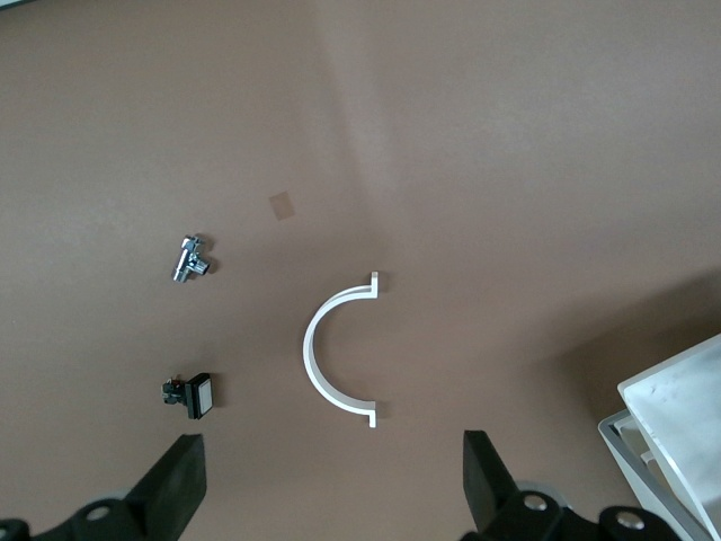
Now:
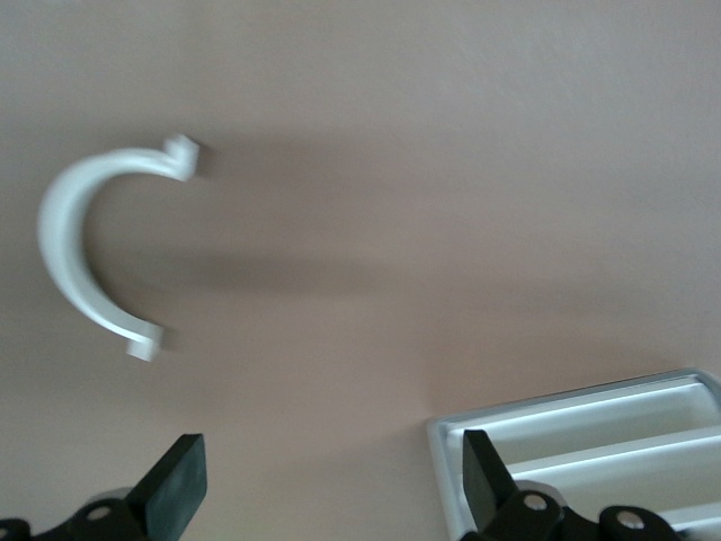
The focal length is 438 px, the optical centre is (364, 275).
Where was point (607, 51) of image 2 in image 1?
[631, 127]
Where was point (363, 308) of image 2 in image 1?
[517, 349]
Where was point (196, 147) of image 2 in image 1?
[379, 274]
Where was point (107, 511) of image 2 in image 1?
on the gripper
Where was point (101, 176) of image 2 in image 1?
[327, 310]
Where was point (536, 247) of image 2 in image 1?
[632, 267]
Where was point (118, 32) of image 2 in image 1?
[322, 223]
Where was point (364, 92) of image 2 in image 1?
[477, 207]
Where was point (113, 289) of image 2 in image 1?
[343, 383]
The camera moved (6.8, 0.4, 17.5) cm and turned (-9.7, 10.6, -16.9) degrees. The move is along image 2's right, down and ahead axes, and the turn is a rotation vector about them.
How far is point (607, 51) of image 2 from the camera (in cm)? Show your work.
In image 1: (631, 127)
Lens distortion: small
Without the rotation = (631, 127) rotated by (9.7, -10.6, 16.9) degrees = (581, 131)
Shift in y = 131 - 51 = 80 px
Pixels from centre = 131 - 275 = -144 px
Depth = (focal length · move down - pixels from centre · move ahead) / shift = (438 · 0.4 - (-144) · 17.5) / 80 = (175.2 - (-2520)) / 80 = 2695.2 / 80 = 33.7 cm
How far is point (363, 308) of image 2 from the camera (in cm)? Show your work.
In image 1: (517, 349)
Lens distortion: small
Without the rotation = (517, 349) rotated by (9.7, -10.6, 16.9) degrees = (414, 301)
Shift in x = 414 - 363 = 51 px
Pixels from centre = 414 - 364 = 50 px
Depth = (focal length · move right - pixels from centre · move ahead) / shift = (438 · 6.8 - 50 · 17.5) / 51 = (2978.4 - 875) / 51 = 2103.4 / 51 = 41.2 cm
